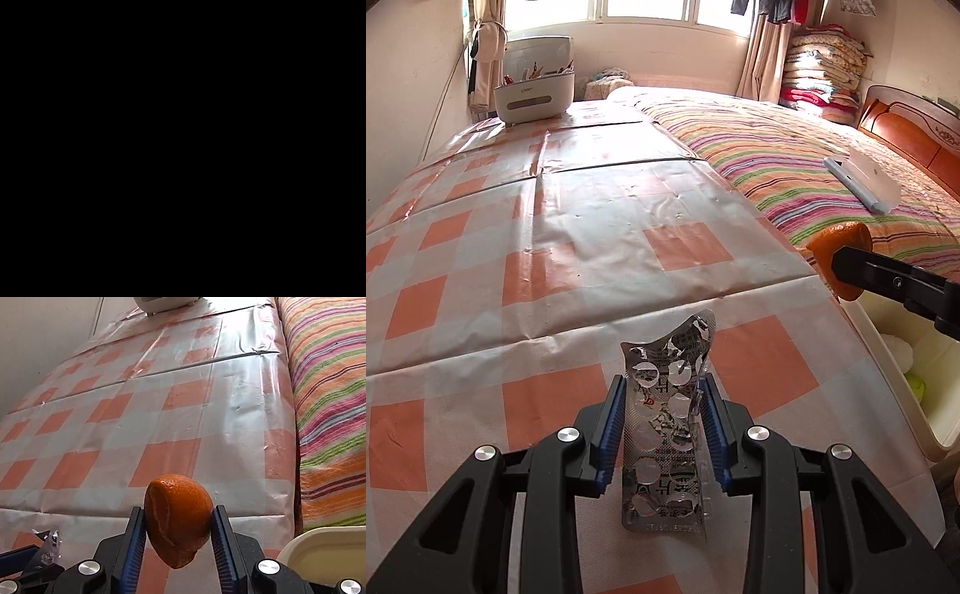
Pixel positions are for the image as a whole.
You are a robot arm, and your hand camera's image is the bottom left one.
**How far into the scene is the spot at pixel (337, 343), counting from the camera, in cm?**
30.1

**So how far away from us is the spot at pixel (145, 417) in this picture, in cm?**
31.0

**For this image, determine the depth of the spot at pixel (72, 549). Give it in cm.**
19.6

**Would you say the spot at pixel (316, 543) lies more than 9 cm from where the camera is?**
Yes.

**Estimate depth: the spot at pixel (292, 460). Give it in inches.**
8.0

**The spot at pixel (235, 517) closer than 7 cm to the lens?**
No.

